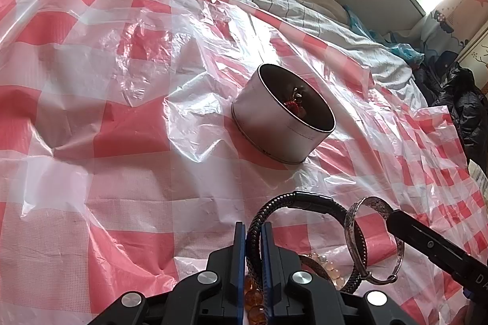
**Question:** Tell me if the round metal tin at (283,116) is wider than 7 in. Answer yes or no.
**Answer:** no

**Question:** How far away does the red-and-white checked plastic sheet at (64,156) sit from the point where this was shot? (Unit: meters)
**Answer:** 0.137

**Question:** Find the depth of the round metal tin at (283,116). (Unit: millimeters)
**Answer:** 198

